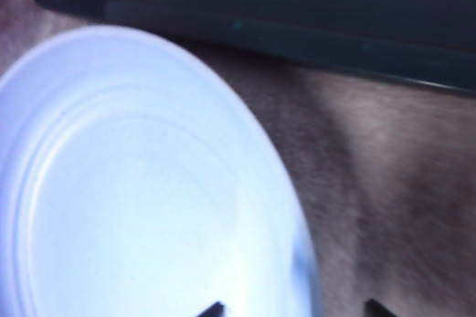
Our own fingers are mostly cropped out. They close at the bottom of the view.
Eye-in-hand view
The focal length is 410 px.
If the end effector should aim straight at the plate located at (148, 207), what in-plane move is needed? left: 6.2 cm, then up: 1.2 cm
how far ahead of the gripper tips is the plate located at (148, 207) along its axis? roughly 6.0 cm
